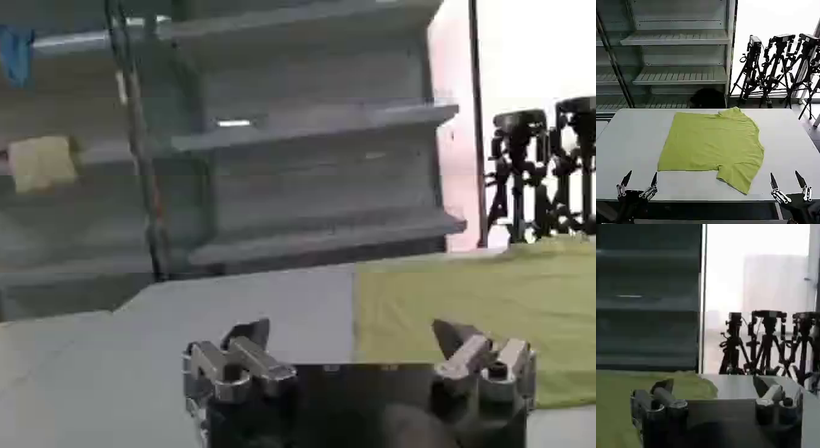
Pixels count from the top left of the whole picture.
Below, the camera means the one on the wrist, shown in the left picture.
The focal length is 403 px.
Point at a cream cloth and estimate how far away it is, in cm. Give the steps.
Position in the image: (40, 162)
Endpoints: (9, 169), (72, 156)
Apparent size = sqrt((72 - 9)^2 + (169 - 156)^2) = 64 px
Real size ≈ 19.9 cm
Distance from the camera = focal length * real size / apparent size = 403 * 19.9 / 64 = 125.3 cm
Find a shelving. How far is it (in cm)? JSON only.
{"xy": [304, 134], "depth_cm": 121.4}
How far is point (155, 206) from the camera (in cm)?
116.2
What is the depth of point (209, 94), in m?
1.57
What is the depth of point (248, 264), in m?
1.62
